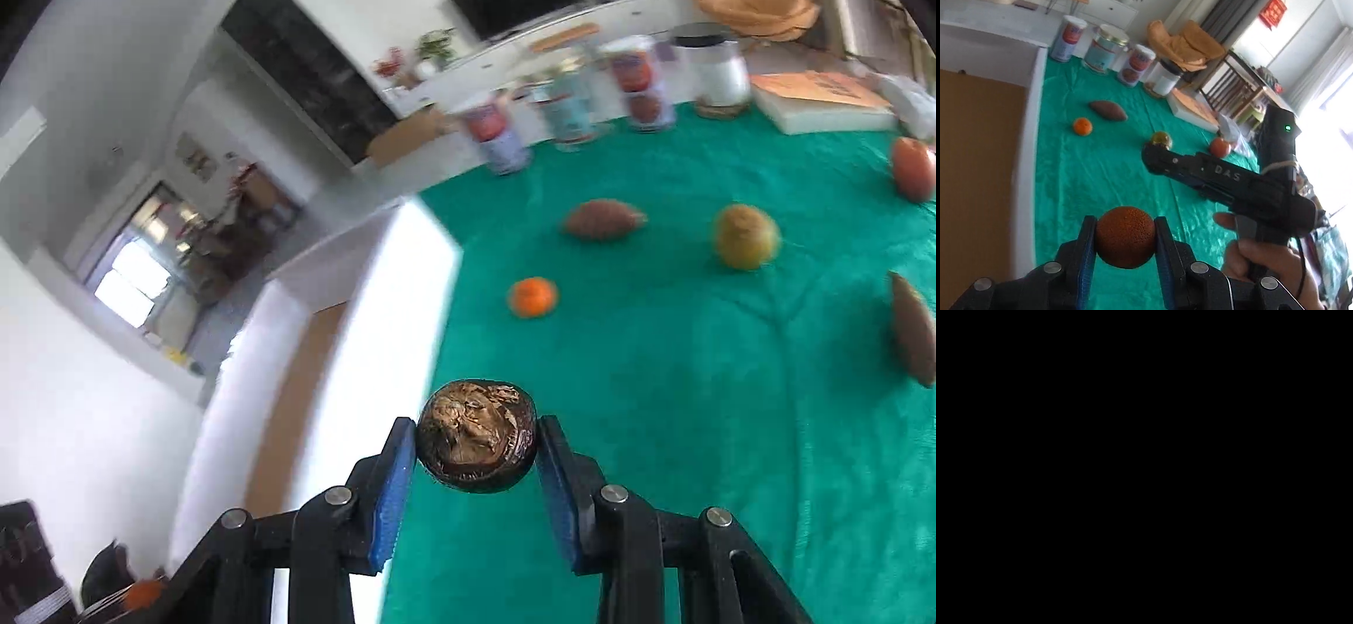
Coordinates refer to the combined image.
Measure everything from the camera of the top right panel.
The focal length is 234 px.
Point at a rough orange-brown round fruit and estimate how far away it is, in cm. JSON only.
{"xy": [1125, 237], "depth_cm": 10.4}
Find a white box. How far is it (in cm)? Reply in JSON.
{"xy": [1035, 93], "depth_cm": 29.3}
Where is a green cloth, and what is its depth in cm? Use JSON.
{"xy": [1088, 178], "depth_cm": 38.4}
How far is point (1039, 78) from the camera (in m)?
0.318
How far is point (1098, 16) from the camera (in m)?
2.415
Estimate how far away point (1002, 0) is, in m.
1.749
